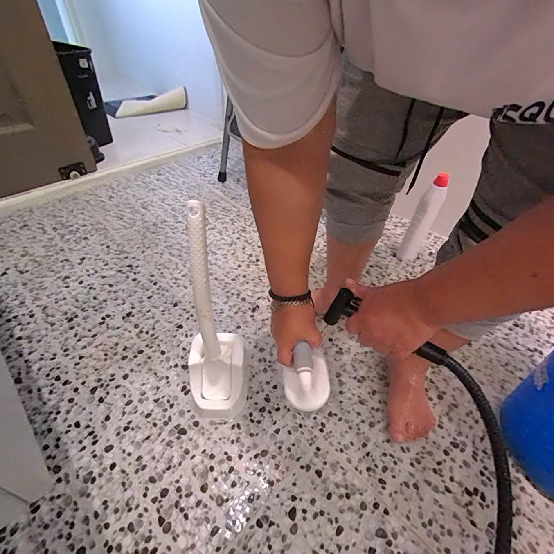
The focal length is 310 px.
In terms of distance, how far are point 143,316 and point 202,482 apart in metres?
0.384

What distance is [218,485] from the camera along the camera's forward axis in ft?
1.631

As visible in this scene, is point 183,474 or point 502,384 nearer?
point 183,474

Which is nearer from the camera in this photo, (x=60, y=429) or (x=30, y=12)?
(x=60, y=429)

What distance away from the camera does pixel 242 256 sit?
2.938 ft

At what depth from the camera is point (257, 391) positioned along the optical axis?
0.608 metres

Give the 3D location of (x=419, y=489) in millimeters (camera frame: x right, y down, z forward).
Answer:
(234, 350, 503)

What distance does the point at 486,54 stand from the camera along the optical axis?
0.586ft

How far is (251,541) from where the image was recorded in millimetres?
449

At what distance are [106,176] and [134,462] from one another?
101.1cm

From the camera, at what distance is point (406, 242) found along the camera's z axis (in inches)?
34.81

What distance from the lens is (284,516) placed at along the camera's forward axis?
47.0 centimetres

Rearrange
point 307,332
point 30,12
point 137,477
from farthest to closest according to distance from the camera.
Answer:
point 30,12
point 137,477
point 307,332

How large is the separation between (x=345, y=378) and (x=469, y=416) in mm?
245

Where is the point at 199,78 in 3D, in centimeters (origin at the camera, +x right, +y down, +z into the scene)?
(-42.9, -109.6, 169.0)

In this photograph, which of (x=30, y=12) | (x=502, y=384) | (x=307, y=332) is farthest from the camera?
(x=30, y=12)

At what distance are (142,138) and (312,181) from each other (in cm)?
126.6

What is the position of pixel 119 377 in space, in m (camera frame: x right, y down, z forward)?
(-0.317, 0.202, 0.616)

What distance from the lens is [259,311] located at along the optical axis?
29.76 inches

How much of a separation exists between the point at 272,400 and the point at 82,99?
46.30 inches

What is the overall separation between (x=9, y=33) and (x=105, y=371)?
2.908 feet

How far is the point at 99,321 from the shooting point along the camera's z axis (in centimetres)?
70.9

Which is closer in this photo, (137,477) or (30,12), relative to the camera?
(137,477)
